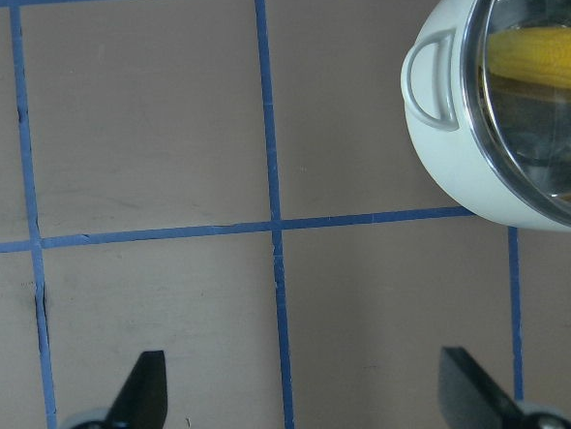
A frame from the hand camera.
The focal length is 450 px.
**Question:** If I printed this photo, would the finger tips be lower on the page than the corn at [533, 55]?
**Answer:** Yes.

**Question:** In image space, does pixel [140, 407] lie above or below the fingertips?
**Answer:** Pixel [140, 407] appears below the fingertips in the photo.

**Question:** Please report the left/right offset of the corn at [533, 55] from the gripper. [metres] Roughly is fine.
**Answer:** From here, 0.20 metres to the right.

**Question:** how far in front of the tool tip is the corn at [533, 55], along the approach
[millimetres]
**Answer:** Estimated 214 millimetres.

